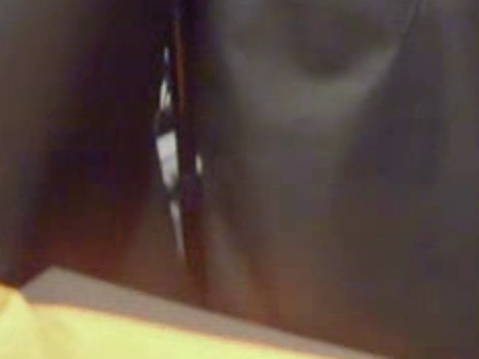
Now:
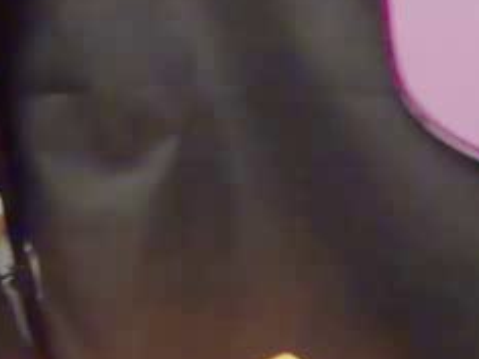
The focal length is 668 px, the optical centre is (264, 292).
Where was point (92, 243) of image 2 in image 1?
[282, 155]
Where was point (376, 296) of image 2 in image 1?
out of view
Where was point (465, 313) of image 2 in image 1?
out of view
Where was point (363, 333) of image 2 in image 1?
out of view
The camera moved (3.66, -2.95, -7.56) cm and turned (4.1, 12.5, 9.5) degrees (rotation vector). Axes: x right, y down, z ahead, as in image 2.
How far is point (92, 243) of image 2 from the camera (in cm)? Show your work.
Same point in image 1: (282, 155)
Lens distortion: too large to triangulate
Estimated depth ≈ 67.2 cm
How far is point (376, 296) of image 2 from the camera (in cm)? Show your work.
Same point in image 1: out of view, so can't triangulate
Estimated depth ≈ 60.9 cm
